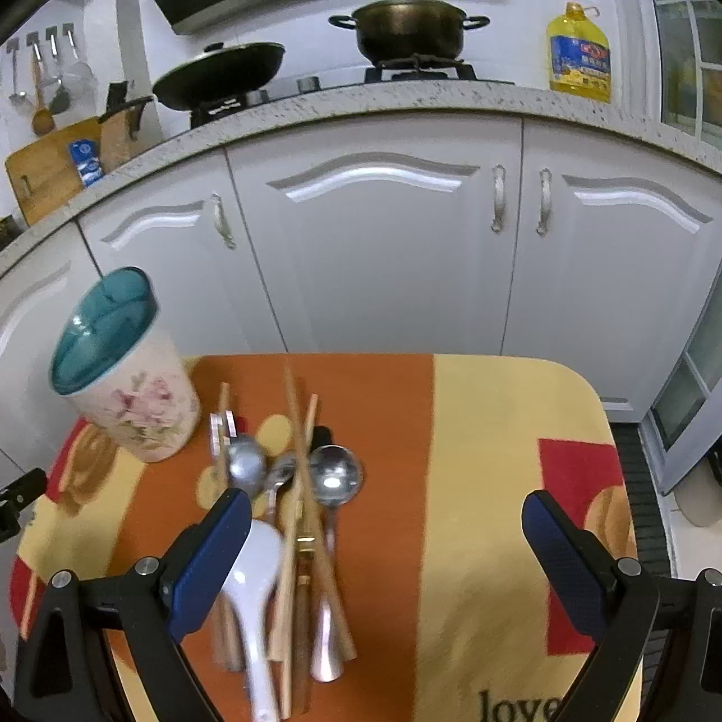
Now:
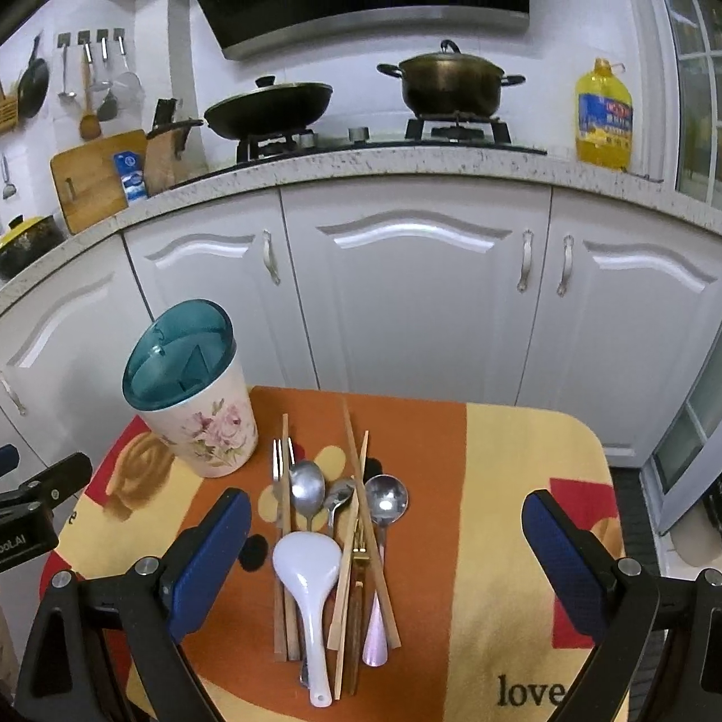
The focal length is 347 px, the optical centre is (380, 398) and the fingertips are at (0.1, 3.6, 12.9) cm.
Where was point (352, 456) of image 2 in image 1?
[295, 425]
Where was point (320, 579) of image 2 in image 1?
[261, 575]
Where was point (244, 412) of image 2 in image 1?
[175, 384]
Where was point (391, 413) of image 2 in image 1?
[345, 372]
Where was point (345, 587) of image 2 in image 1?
[288, 584]
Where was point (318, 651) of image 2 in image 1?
[261, 662]
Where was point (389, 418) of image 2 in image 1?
[342, 378]
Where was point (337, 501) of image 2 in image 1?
[279, 480]
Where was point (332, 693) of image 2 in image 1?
[279, 711]
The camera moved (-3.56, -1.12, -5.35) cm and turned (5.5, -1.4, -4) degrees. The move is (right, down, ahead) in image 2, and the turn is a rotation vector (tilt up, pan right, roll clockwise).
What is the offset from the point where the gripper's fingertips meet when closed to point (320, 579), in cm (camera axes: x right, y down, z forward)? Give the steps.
Same point in image 1: (261, 575)
Lens distortion: too large to triangulate
Depth by eye ~ 22.9 cm
Right of the camera ~ -4.4 cm
Down from the camera ~ 13.5 cm
Offset = (right, down, depth) - fingertips = (-4.4, 13.5, 22.9) - (0.1, 3.6, 12.9) = (-4.5, 9.9, 10.0) cm
Would the fingertips close on that exact spot? no
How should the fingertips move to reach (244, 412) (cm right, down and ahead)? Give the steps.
Same point in image 1: (175, 384)
Lens distortion: too large to triangulate
Depth by eye ~ 31.1 cm
Right of the camera ~ -12.9 cm
Down from the camera ~ 1.3 cm
Offset = (right, down, depth) - fingertips = (-12.9, 1.3, 31.1) - (0.1, 3.6, 12.9) = (-13.0, -2.3, 18.2) cm
Would the fingertips close on that exact spot? no
